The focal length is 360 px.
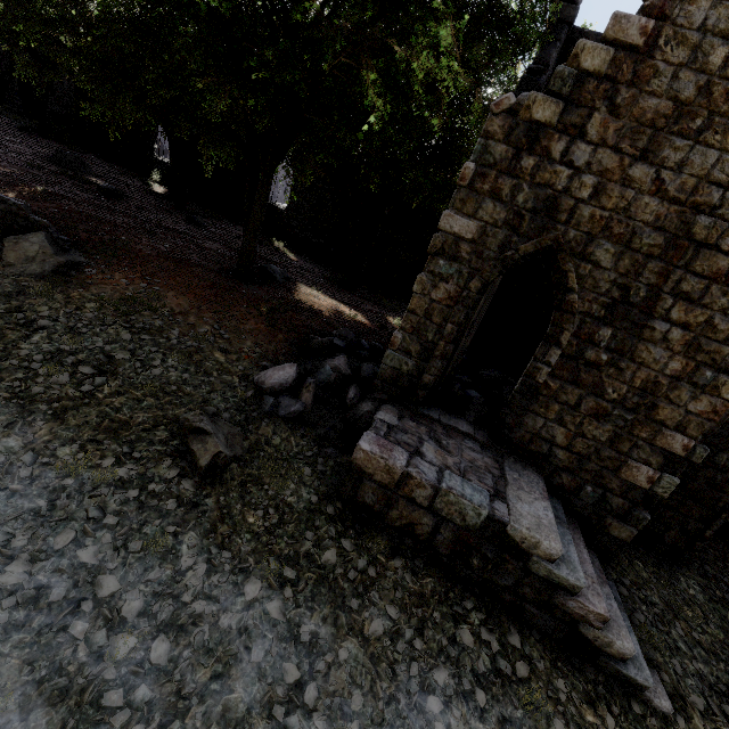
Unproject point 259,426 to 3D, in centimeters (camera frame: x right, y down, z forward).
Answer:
(-204, 120, 707)

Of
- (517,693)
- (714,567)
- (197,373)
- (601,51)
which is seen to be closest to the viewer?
(517,693)

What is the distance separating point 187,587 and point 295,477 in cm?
222

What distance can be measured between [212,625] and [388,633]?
2336 mm

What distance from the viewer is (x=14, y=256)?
807 centimetres

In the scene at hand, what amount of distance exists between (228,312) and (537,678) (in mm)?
9378

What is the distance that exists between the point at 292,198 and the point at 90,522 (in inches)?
808

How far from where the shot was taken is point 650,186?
19.3 ft

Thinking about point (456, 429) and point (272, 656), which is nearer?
point (272, 656)

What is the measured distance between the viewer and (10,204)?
336 inches

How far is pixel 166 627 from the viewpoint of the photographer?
13.9 ft

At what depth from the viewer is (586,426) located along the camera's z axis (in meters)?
7.09

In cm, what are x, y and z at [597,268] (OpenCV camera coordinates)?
(407, -168, 637)

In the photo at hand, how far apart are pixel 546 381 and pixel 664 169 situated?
3857mm

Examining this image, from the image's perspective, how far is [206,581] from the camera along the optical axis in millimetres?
4750

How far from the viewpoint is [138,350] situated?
7469 mm

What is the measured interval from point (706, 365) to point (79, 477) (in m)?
10.1

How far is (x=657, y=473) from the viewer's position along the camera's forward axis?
271 inches

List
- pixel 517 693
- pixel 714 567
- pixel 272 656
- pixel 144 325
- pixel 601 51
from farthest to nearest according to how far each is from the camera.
1. pixel 714 567
2. pixel 144 325
3. pixel 601 51
4. pixel 517 693
5. pixel 272 656

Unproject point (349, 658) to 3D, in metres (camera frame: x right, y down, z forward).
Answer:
(-0.20, 3.75, 4.64)

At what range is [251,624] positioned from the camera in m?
4.53

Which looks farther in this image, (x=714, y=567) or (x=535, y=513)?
(x=714, y=567)

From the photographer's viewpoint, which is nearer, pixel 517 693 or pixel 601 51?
pixel 517 693
